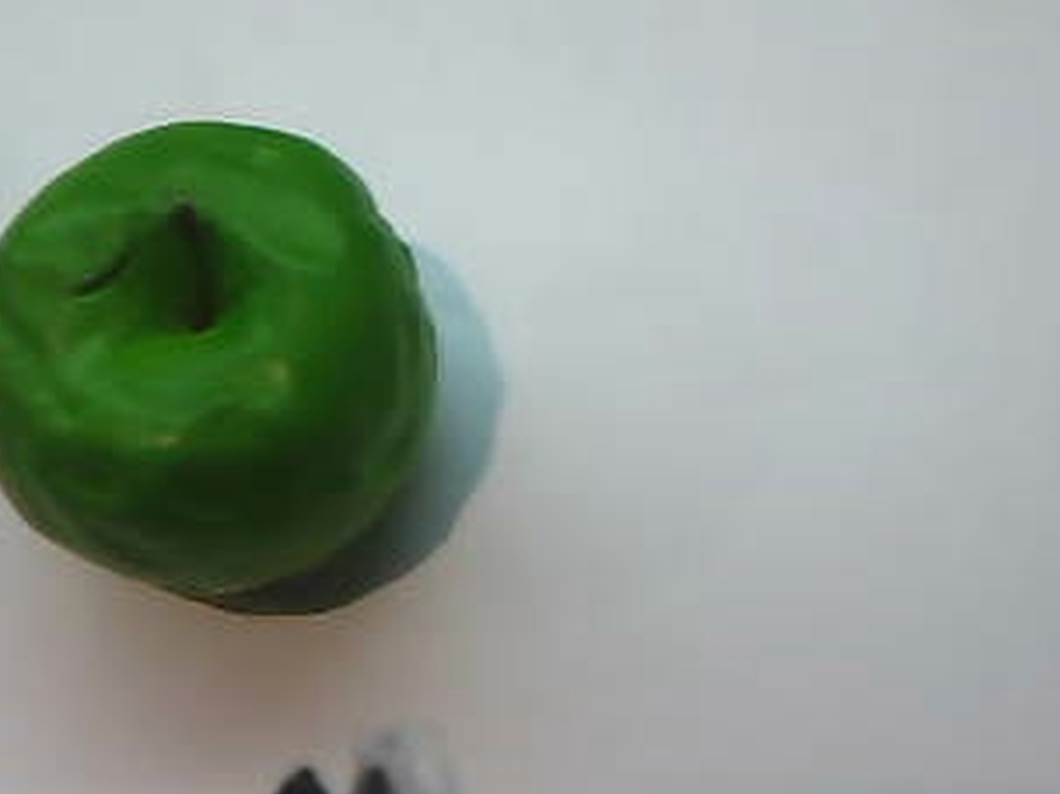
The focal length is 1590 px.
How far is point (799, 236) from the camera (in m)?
0.336
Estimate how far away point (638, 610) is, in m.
0.297
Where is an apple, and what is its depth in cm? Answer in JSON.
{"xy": [201, 376], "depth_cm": 24.9}
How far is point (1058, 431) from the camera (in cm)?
31.3
